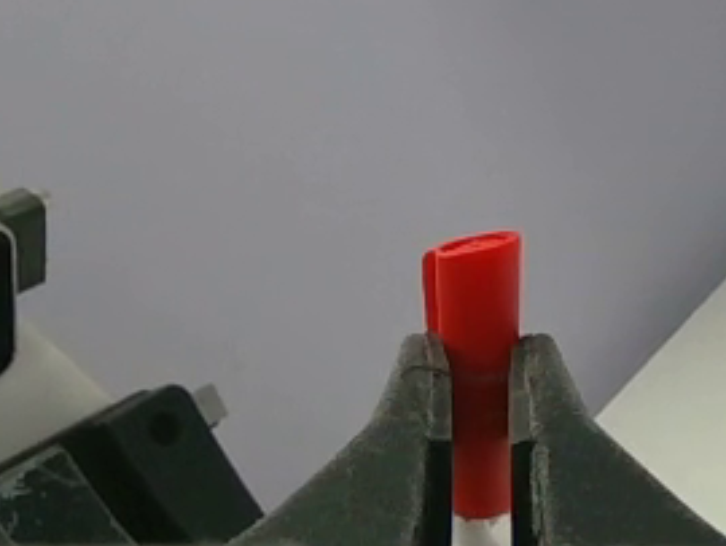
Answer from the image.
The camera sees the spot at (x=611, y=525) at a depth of 8.0 cm.
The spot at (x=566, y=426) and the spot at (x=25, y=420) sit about 16.8 cm from each other.
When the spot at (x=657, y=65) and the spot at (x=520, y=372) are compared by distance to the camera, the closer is the spot at (x=520, y=372).
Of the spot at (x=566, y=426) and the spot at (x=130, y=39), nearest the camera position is the spot at (x=566, y=426).
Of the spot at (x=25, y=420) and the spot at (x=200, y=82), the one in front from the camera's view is the spot at (x=25, y=420).
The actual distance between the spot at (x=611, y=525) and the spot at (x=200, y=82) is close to 72.7 cm.
